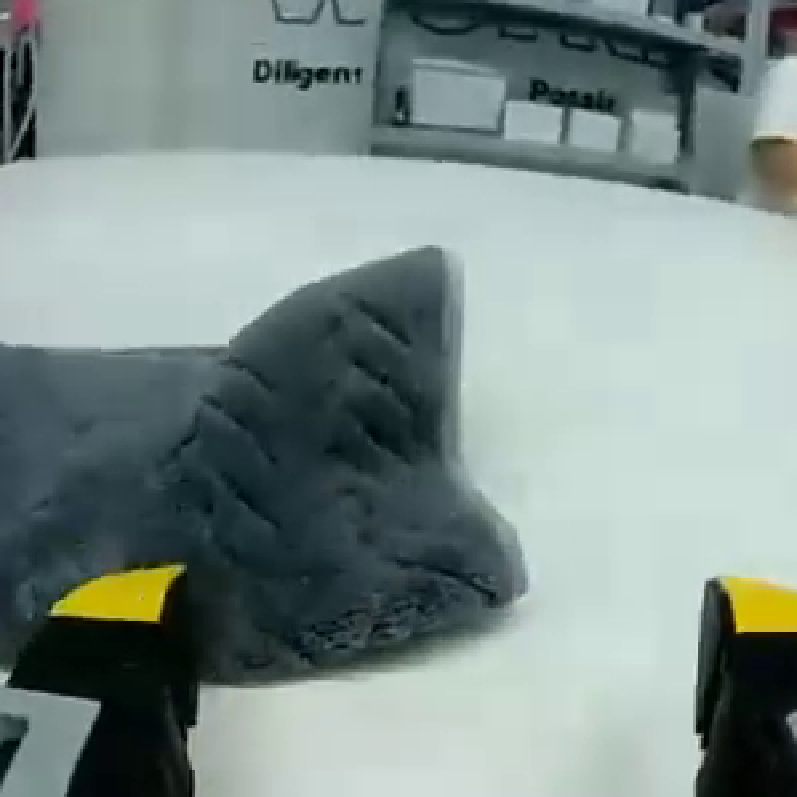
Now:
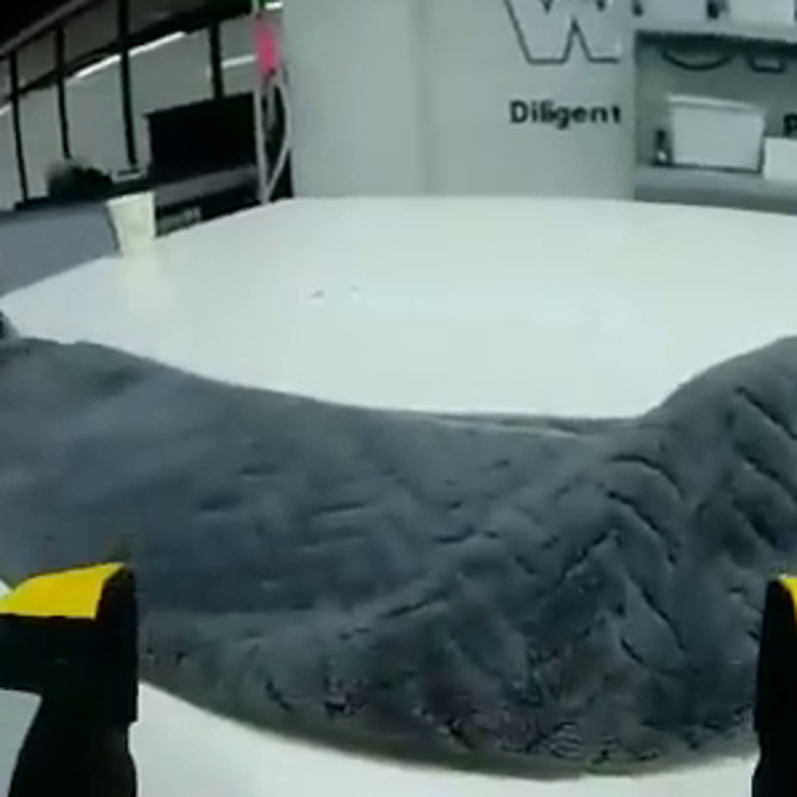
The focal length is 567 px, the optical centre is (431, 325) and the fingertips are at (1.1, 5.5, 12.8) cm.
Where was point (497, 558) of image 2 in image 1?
[98, 462]
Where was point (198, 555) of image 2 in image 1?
out of view
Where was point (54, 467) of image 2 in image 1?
out of view
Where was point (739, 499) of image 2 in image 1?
[347, 402]
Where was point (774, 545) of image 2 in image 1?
[395, 451]
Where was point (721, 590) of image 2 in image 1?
[331, 493]
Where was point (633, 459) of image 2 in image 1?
[227, 363]
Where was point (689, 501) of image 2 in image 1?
[284, 401]
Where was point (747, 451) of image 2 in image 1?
[353, 355]
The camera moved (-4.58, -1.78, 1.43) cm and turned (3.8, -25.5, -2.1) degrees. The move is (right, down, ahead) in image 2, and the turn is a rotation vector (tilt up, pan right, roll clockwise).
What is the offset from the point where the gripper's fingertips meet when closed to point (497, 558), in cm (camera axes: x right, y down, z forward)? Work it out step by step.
In image 1: (98, 462)
Lens distortion: too large to triangulate
Depth by eye ≈ 14.6 cm
Right of the camera ≈ 1.8 cm
Down from the camera ≈ 6.4 cm
From the fingertips = (right, down, depth) - fingertips = (1.8, 6.4, 14.6) - (1.1, 5.5, 12.8) = (0.7, 0.9, 1.8) cm
Between the fingers? no
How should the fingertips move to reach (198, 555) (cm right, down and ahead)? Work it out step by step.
In image 1: out of view, so can't triangulate
Depth by eye ≈ 18.0 cm
Right of the camera ≈ -8.4 cm
Down from the camera ≈ 8.3 cm
From the fingertips = (right, down, depth) - fingertips = (-8.4, 8.3, 18.0) - (1.1, 5.5, 12.8) = (-9.5, 2.8, 5.2) cm
Between the fingers? no
